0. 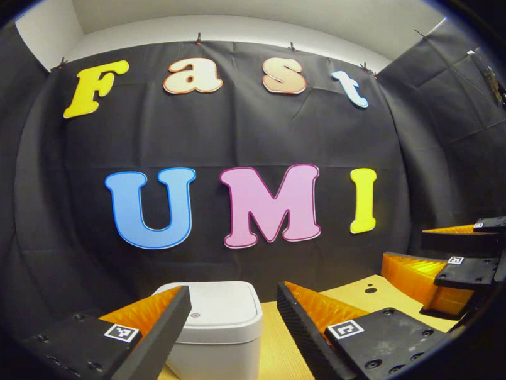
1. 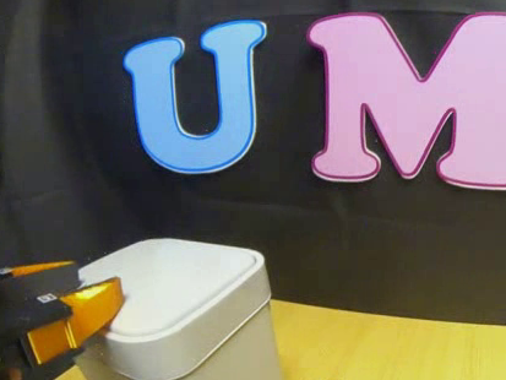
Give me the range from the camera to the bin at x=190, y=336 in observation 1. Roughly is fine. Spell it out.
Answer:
thirty centimetres
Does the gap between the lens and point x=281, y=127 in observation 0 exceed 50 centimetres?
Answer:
yep
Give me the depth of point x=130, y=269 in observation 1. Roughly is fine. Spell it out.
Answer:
forty-two centimetres
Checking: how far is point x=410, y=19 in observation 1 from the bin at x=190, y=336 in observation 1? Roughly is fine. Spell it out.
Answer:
fifty-five centimetres
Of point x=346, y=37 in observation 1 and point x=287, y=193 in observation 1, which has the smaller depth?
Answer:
point x=346, y=37 in observation 1
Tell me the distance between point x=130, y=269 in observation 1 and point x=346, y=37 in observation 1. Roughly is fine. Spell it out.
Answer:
forty-seven centimetres
